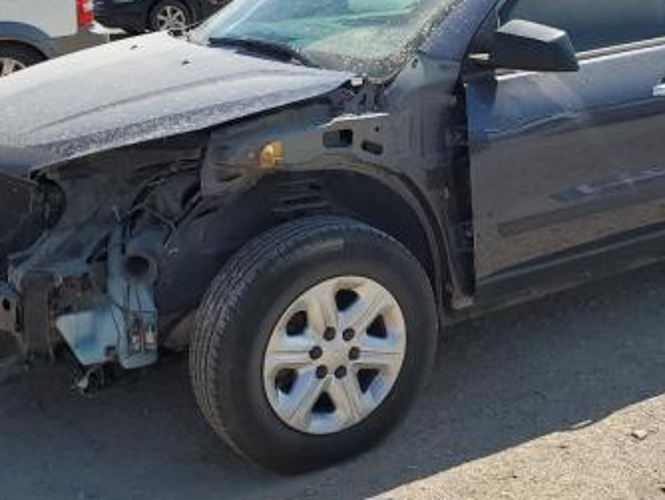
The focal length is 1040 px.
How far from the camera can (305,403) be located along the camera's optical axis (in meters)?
3.40

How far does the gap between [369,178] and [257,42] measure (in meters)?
0.87

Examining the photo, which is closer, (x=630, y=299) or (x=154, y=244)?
(x=154, y=244)

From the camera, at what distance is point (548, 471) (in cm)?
345

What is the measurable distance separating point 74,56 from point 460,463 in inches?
91.7

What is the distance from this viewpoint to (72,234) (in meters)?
3.47

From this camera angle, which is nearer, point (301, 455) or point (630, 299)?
point (301, 455)

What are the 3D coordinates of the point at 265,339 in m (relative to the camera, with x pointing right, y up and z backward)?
(-0.20, -0.27, -3.26)

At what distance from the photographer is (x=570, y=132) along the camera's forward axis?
3.77 m

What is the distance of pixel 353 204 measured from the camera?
366 cm

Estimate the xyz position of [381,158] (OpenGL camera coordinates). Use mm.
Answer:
(164, 308, -3507)

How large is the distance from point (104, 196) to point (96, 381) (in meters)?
0.60

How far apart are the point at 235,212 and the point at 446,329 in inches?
59.9

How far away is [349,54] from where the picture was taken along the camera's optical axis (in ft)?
12.1

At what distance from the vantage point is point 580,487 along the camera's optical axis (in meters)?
3.33

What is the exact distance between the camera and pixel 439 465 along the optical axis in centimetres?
354

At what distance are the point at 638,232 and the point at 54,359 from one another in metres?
2.24

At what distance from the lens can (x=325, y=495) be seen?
339cm

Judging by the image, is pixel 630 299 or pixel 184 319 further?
pixel 630 299

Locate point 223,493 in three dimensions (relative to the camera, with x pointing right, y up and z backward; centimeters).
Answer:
(-34, -78, -348)

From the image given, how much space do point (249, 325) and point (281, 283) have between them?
157 mm
